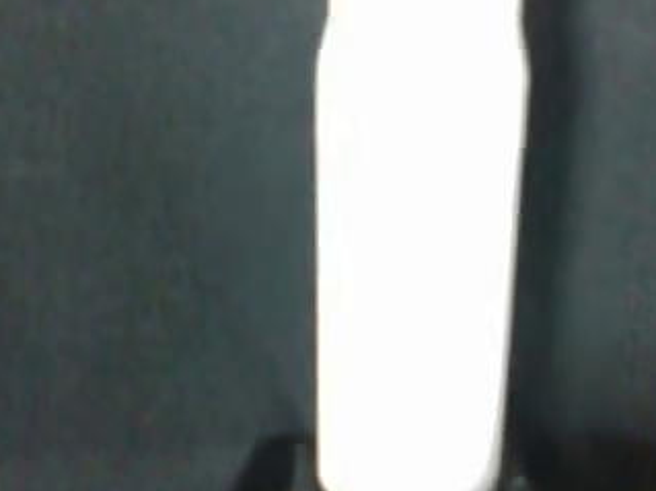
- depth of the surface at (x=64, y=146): 4 in
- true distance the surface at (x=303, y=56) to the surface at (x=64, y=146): 1 in
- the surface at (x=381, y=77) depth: 4 in
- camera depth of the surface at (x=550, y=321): 5 in
